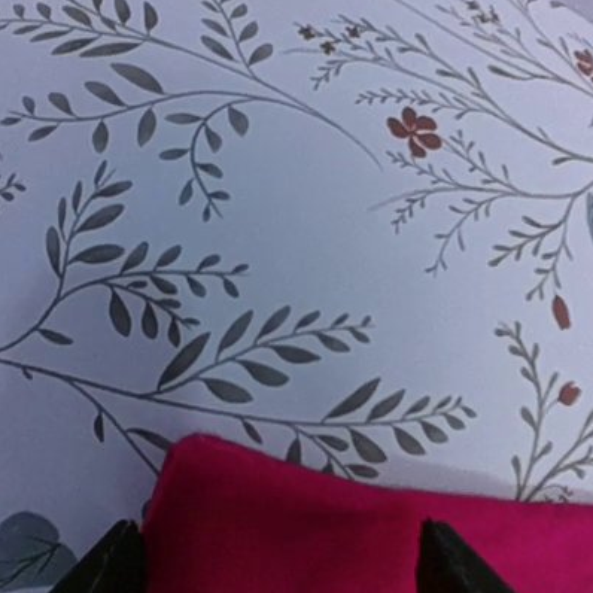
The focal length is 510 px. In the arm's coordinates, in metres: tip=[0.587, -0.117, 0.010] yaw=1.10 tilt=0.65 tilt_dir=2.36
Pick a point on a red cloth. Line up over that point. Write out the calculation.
Red cloth: pixel (280, 556)
Where the gripper would land: (272, 534)
Error right in the image ≈ 0.001 m
Error up in the image ≈ -0.005 m
Image right, in the arm's axes = (cos(yaw), sin(yaw)) = (cos(1.10), sin(1.10)) = (0.454, 0.891)
Image up, in the arm's axes = (-sin(yaw), cos(yaw)) = (-0.891, 0.454)
Move = error right × image right + error up × image up = 0.001 × (0.454, 0.891) + (-0.005) × (-0.891, 0.454) = (0.005, -0.001) m
Goal = tip + move = (0.587, -0.117) + (0.005, -0.001) = (0.592, -0.118) m
Distance to move = √(0.005² + (-0.001)²) = 0.005 m
Lined up to begin with (within 0.02 m)? 0.005 < 0.02, so yes
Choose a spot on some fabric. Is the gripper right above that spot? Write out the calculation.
Fabric: pixel (328, 204)
Where the gripper would land: (272, 534)
Error right in the image ≈ 0.013 m
Error up in the image ≈ 0.075 m
Image right, in the arm's axes = (cos(yaw), sin(yaw)) = (cos(1.10), sin(1.10)) = (0.454, 0.891)
Image up, in the arm's axes = (-sin(yaw), cos(yaw)) = (-0.891, 0.454)
Move = error right × image right + error up × image up = 0.013 × (0.454, 0.891) + 0.075 × (-0.891, 0.454) = (-0.061, 0.046) m
Goal = tip + move = (0.587, -0.117) + (-0.061, 0.046) = (0.526, -0.071) m
Distance to move = √((-0.061)² + 0.046²) = 0.076 m
Lined up (within 0.02 m)? 0.076 ≥ 0.02, so no
